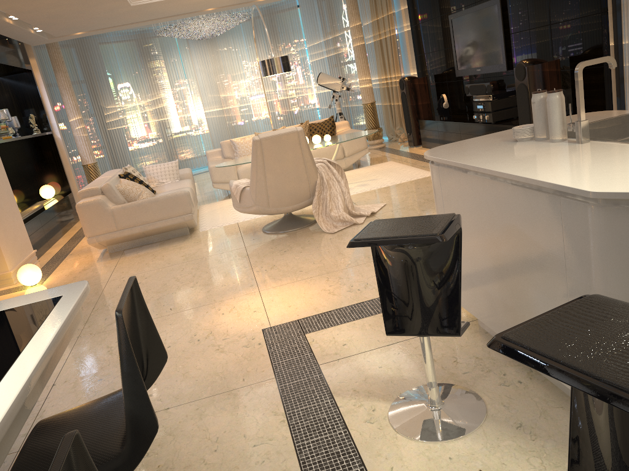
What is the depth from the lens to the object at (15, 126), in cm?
780.9
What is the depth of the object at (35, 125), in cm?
788.5
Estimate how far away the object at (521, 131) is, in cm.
246.9
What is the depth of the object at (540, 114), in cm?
237.2
